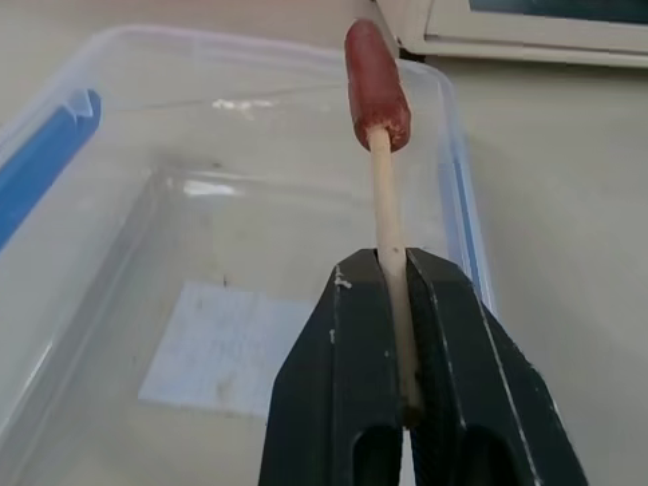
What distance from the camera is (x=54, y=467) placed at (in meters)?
0.153

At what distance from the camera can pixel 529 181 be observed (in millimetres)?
263

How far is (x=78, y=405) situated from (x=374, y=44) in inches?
5.77

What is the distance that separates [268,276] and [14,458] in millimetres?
99

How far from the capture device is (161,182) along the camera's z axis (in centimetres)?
23.3

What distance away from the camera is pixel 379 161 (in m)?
0.125

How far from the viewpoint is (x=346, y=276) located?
8.1 centimetres

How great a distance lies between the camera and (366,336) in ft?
0.224

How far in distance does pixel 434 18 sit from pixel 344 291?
27.4 cm

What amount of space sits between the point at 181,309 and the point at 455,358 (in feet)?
0.480

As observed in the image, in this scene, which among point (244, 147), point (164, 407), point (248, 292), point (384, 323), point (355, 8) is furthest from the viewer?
point (355, 8)

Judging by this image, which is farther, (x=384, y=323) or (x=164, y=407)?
(x=164, y=407)

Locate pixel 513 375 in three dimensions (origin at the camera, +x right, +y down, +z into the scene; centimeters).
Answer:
(2.3, 1.6, 6.4)

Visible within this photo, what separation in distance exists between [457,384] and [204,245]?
16.8 cm

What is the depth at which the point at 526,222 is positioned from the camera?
0.240m

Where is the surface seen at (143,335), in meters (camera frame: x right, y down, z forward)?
(-0.062, 0.032, 0.184)

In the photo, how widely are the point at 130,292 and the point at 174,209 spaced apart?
0.149 feet

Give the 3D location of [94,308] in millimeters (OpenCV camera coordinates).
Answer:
(-79, 23, 186)

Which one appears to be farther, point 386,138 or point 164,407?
point 164,407

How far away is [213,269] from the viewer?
8.22 inches

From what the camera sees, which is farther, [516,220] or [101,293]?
[516,220]

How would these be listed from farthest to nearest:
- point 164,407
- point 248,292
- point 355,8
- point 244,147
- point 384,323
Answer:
point 355,8
point 244,147
point 248,292
point 164,407
point 384,323

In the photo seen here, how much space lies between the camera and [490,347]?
67mm
